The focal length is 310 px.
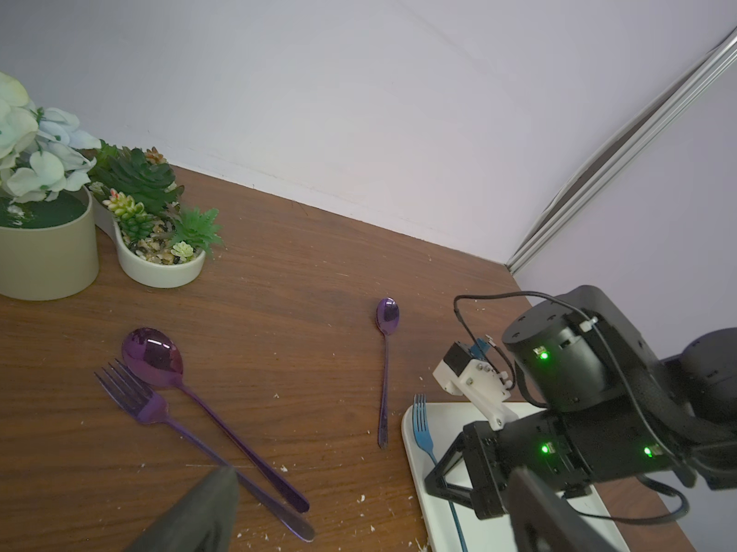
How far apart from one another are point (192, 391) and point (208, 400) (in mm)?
17

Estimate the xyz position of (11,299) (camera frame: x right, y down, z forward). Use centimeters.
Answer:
(-30.7, 1.9, 26.7)

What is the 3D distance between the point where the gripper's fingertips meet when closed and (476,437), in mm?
206

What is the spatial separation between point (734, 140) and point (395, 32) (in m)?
0.603

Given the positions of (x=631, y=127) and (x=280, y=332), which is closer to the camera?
(x=280, y=332)

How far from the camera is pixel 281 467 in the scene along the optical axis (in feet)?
0.927

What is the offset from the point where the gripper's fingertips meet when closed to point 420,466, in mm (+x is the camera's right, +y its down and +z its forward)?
(58, 144, 245)

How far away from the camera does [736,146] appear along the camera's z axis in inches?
21.40

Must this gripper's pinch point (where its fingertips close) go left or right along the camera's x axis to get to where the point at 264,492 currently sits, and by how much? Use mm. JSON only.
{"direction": "left", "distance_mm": 91}

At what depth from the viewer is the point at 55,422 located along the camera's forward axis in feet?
0.751

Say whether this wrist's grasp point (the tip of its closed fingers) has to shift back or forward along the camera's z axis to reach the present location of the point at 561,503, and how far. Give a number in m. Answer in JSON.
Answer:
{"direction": "back", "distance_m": 0.018}

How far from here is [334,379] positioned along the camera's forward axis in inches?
14.80

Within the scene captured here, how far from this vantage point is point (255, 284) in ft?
1.331

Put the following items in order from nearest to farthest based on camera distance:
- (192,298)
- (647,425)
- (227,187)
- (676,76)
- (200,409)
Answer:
(647,425) → (200,409) → (192,298) → (227,187) → (676,76)

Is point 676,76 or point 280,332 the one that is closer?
point 280,332

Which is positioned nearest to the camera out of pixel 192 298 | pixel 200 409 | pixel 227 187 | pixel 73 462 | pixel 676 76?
pixel 73 462

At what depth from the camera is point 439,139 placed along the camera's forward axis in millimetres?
589

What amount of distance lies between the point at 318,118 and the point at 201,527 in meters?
0.520

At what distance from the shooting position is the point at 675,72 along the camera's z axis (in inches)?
24.64

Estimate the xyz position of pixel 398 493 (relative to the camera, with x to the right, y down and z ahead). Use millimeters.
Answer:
(32, 219, 318)

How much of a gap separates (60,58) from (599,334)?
60.3cm

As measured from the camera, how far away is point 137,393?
26.2 centimetres

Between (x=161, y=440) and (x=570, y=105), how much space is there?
0.802 meters

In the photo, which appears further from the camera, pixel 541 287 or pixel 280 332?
pixel 541 287

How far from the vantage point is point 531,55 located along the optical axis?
537 mm

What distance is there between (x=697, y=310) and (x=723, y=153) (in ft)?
0.857

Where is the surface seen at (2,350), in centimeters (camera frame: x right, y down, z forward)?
(-29.0, 5.5, 24.3)
